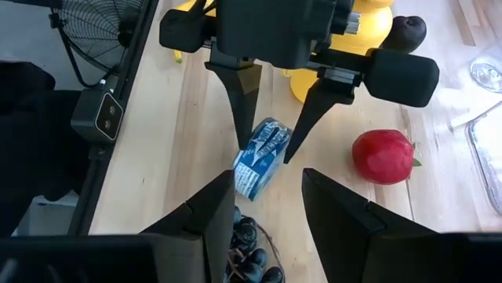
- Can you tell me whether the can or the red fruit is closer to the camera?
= can
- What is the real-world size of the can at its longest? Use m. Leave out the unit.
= 0.078
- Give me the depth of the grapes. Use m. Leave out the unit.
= 0.249
